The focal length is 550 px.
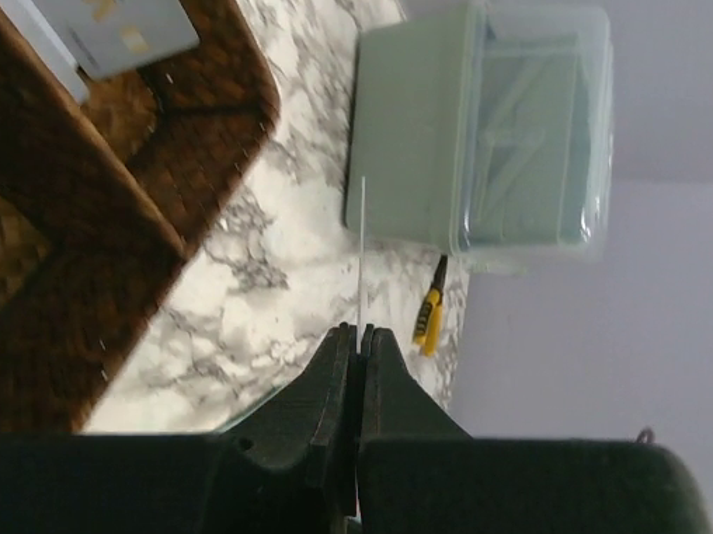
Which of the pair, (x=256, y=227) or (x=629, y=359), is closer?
(x=256, y=227)

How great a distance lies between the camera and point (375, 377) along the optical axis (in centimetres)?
10.5

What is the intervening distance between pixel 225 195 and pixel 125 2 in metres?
0.090

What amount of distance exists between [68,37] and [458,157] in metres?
0.282

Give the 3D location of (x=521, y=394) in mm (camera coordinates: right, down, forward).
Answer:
(272, 211, 891)

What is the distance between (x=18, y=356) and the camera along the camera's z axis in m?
0.211

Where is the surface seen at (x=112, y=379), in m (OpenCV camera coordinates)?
(-0.082, 0.038, 0.190)

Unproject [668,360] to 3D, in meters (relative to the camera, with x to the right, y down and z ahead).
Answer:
(0.479, 0.144, 0.811)

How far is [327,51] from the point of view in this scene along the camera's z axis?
0.455m

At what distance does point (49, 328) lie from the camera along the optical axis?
21.5 cm

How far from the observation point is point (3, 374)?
20.8cm

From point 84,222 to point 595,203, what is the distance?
1.154 feet

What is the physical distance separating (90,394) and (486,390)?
2.653 feet

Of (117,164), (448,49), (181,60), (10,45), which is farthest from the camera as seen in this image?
(448,49)

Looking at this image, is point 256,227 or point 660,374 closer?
point 256,227

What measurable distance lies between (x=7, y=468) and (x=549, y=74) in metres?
0.451

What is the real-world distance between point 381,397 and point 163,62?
234 mm

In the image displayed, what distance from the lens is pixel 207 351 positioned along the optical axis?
35.3 cm

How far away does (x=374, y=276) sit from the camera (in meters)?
0.577

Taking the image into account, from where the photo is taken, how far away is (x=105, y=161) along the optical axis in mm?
185

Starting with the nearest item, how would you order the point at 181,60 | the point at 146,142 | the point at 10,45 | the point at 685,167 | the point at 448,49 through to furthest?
the point at 10,45
the point at 181,60
the point at 146,142
the point at 448,49
the point at 685,167

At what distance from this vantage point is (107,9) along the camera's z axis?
9.22 inches

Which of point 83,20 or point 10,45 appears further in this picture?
point 83,20
